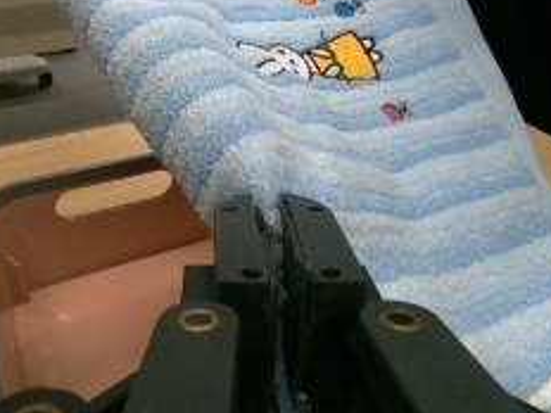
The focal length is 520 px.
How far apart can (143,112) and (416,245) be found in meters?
0.092

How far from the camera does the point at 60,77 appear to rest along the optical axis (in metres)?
1.895

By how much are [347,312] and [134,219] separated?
30.9 cm

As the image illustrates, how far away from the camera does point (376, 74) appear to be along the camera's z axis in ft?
0.622

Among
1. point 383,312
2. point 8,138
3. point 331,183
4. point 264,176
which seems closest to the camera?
point 383,312

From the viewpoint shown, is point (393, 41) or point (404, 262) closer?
point (404, 262)

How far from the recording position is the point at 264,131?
0.440 feet

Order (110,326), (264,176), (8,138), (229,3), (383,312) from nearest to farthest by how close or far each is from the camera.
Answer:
(383,312) < (264,176) < (229,3) < (110,326) < (8,138)

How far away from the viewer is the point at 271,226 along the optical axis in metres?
0.116

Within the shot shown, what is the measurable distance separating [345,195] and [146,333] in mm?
228

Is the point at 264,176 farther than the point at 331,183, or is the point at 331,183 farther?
the point at 331,183

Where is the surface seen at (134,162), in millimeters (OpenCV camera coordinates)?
(-97, -30, 345)

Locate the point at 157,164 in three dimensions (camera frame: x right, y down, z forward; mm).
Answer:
(-83, -29, 356)

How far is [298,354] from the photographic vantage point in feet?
0.286

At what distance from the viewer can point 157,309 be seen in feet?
1.157

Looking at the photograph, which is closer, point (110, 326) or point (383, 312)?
point (383, 312)

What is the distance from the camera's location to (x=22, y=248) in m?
0.327

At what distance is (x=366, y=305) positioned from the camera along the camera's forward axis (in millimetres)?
76

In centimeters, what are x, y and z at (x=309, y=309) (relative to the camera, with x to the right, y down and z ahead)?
(0.5, 1.6, 8.2)

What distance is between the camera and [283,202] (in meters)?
0.116

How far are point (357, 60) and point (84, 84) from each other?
1884mm
